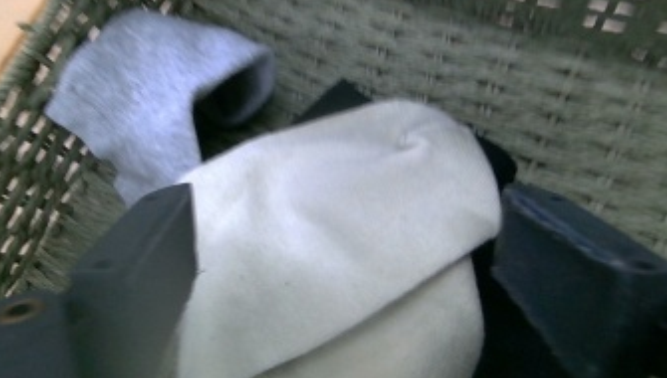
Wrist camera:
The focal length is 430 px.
### How much larger is the depth of the spot at pixel (x=524, y=40) than that of the grey sock near (x=152, y=94) (millimeters)? Return JSON.
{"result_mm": 26}

### For this image, determine the depth of the spot at pixel (x=534, y=40). (in millimeters) Return JSON.
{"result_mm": 190}

### How far does the camera sit from the spot at pixel (x=164, y=42) (millimeters)? Return JSON.
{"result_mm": 172}

